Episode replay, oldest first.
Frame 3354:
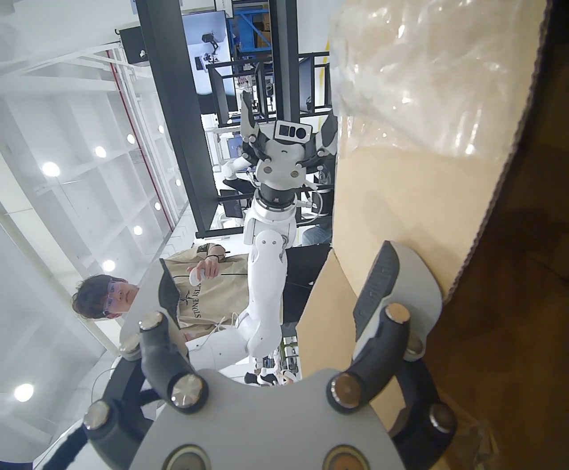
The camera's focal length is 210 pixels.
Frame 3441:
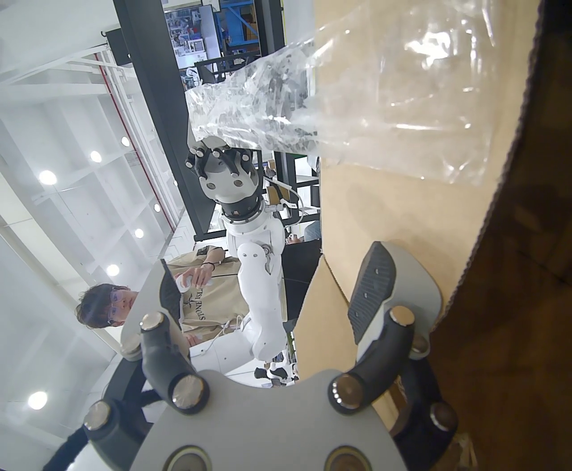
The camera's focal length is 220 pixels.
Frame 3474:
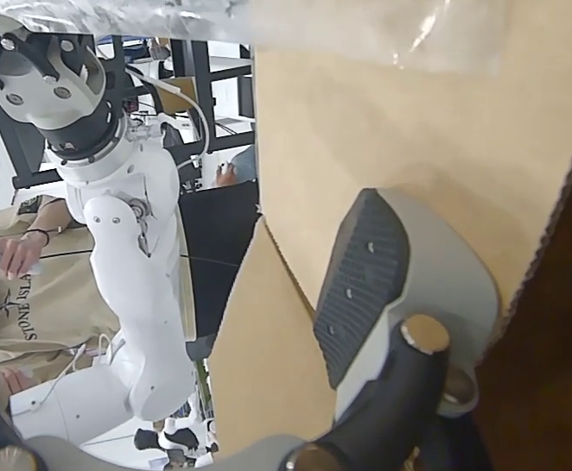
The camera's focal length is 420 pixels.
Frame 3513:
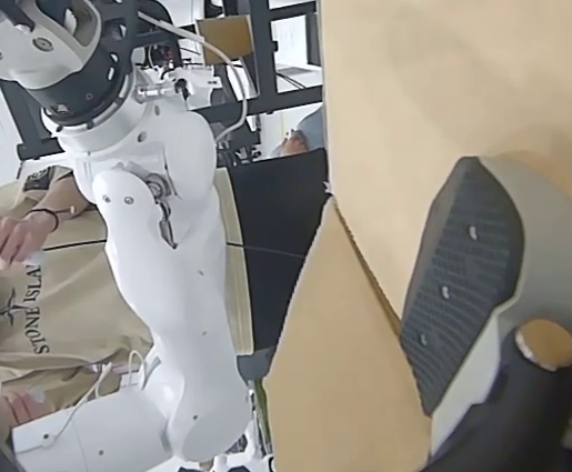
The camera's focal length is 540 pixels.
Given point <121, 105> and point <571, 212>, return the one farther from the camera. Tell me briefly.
Point <121, 105> is deeper.

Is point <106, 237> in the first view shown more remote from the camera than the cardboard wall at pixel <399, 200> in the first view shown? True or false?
True

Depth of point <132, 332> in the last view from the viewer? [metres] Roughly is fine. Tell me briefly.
Approximately 0.88 metres.

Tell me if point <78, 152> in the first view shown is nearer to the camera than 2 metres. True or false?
False

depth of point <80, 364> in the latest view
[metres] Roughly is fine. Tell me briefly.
Depth: 0.89 metres.

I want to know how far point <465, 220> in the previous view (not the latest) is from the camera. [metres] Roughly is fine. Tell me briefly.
Roughly 0.09 metres.

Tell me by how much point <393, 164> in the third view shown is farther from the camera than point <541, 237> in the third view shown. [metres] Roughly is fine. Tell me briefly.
Close to 0.03 metres.

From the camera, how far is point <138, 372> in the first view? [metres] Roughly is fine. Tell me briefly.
I'd say 0.07 metres.

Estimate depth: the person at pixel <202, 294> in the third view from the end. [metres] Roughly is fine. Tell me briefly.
Maybe 0.88 metres.

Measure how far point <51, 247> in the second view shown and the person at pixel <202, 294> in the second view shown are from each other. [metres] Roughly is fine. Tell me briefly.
Estimated: 3.24 metres.

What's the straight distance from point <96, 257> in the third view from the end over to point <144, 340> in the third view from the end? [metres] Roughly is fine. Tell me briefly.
It's about 4.53 metres.

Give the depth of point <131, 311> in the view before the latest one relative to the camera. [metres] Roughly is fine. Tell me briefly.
Roughly 0.43 metres.

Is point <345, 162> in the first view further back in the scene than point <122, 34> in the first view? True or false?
False

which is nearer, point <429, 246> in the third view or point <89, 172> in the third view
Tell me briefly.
Point <429, 246> in the third view.

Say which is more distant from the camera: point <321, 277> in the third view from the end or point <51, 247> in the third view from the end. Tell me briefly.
The farther one is point <51, 247> in the third view from the end.

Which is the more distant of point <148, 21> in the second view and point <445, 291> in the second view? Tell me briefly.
That would be point <148, 21> in the second view.

